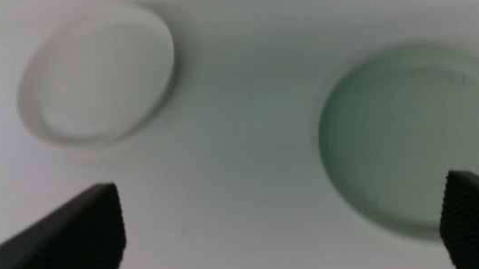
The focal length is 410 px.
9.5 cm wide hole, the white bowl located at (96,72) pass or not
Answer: no
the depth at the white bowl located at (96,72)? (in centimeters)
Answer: ~47.3 cm
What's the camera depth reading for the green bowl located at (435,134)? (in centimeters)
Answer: ~37.1 cm
